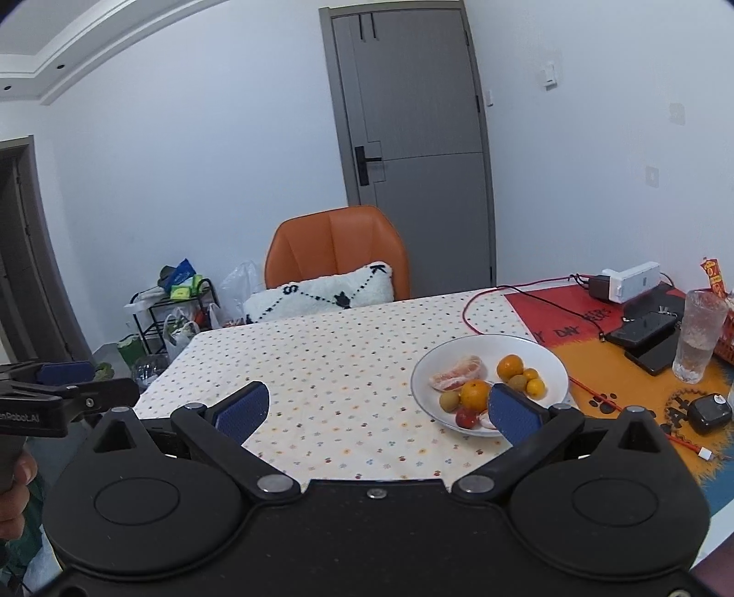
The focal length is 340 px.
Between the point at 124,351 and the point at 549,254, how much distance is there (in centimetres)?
268.4

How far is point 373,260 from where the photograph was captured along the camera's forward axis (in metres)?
1.14

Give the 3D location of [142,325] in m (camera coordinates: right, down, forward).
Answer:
(-1.719, 0.163, 2.075)

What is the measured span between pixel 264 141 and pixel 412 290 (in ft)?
4.33

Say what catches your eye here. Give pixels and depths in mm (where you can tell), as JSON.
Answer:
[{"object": "white cushion", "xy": [321, 293], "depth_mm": 1046}, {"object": "small red fruit", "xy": [467, 418], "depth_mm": 372}, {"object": "orange chair", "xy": [337, 245], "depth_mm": 1160}, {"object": "red cable", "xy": [464, 314]}, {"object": "glass", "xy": [700, 340]}, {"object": "charger", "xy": [631, 280], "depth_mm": 543}]

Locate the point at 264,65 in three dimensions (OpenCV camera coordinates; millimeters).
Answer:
(-671, -1411, 1603)

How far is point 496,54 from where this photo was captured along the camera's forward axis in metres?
1.34

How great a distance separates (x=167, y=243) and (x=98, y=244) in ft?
2.30

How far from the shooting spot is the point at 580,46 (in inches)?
28.43

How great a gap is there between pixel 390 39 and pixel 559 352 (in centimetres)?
195.7

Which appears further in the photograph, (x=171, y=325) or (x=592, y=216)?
(x=171, y=325)

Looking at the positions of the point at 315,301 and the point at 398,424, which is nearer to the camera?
the point at 398,424

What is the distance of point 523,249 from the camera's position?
1653mm

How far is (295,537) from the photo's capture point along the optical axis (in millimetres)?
43

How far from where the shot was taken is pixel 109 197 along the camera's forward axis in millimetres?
1818

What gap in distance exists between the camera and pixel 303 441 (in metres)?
0.40

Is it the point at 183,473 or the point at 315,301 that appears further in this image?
the point at 315,301

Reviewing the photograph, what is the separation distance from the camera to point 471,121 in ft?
5.86
